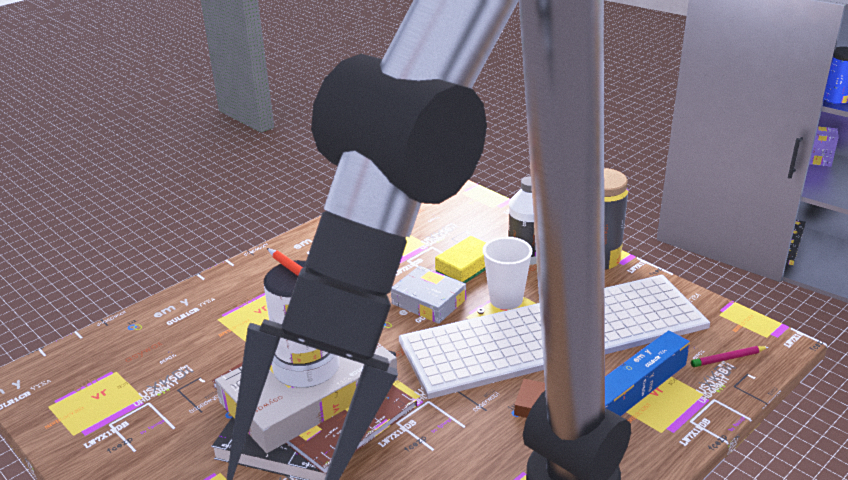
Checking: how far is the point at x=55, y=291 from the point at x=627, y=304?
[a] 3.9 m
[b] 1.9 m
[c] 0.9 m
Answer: b
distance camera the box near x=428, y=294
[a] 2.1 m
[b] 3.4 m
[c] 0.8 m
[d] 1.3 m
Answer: d
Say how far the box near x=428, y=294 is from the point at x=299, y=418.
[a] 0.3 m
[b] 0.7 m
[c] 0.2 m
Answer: a
